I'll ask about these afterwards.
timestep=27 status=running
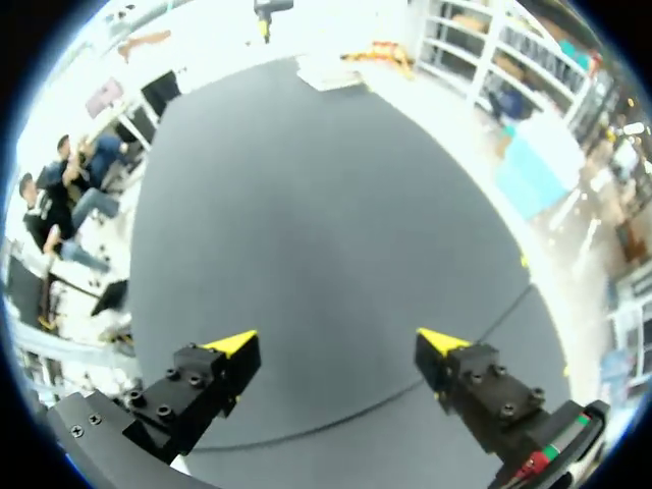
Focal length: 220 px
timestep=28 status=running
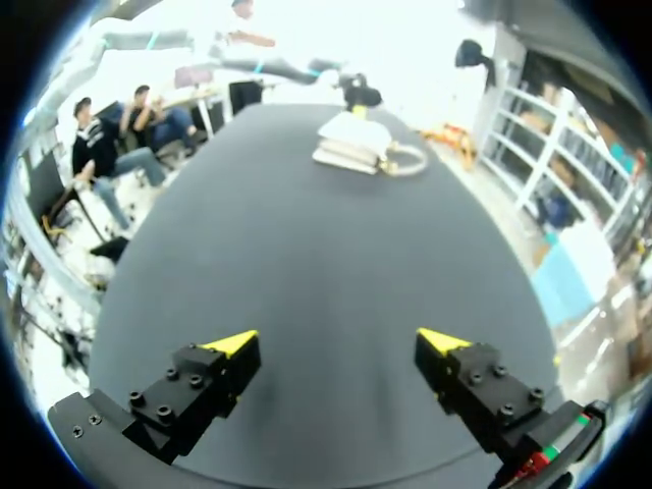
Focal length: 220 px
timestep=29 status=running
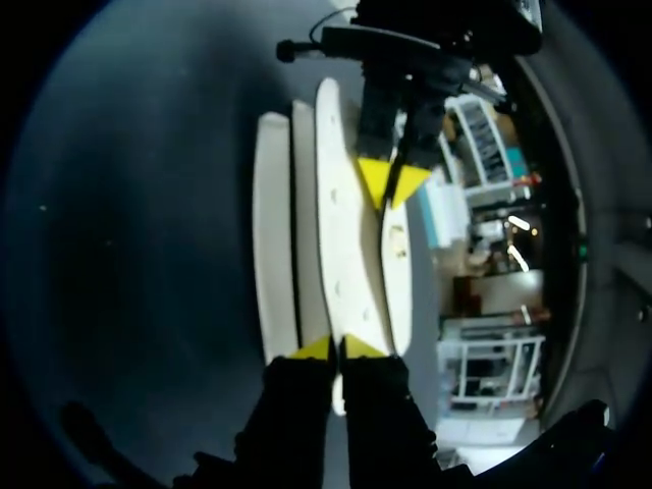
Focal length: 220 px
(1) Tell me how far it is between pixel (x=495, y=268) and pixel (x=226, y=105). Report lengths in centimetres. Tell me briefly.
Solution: roughly 454.3 centimetres
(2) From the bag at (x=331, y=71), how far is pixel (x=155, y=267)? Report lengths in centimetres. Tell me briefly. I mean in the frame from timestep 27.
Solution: They're about 65.2 centimetres apart.
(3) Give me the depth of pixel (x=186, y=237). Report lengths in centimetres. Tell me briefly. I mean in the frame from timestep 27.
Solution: I'd estimate 29.7 centimetres.
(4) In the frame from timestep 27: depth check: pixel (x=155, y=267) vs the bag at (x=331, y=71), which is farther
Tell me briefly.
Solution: The bag at (x=331, y=71) is the more distant one.
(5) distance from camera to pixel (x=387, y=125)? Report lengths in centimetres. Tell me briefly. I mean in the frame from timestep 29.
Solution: It's about 11.1 centimetres away.
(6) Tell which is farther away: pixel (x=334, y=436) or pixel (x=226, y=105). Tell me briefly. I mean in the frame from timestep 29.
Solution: Farther: pixel (x=334, y=436)
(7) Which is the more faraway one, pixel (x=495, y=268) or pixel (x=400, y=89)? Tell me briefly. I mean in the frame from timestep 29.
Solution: Farther: pixel (x=495, y=268)
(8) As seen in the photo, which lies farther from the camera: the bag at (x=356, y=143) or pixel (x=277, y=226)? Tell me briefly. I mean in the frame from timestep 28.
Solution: The bag at (x=356, y=143).
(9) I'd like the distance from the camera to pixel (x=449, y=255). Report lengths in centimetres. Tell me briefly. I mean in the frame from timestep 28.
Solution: 29.0 centimetres.
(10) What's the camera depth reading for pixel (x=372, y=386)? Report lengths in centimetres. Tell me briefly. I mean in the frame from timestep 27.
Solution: Depth: 22.0 centimetres.
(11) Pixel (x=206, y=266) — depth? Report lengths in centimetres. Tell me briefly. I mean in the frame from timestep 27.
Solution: The depth is 27.8 centimetres.
